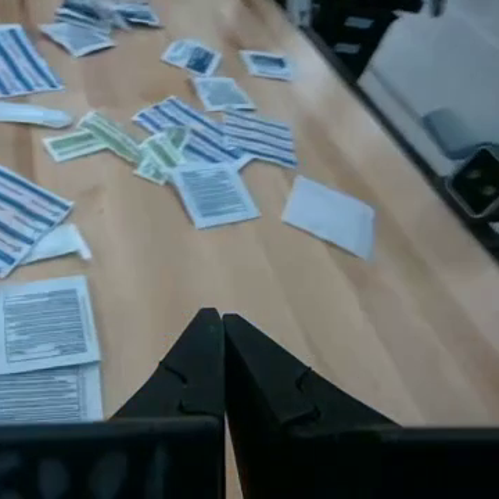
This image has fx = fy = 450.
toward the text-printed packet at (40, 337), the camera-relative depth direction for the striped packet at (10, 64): closer
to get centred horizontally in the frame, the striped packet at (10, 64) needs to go right.
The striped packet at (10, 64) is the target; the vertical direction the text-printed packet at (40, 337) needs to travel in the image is up.
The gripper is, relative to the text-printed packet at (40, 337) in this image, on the right.
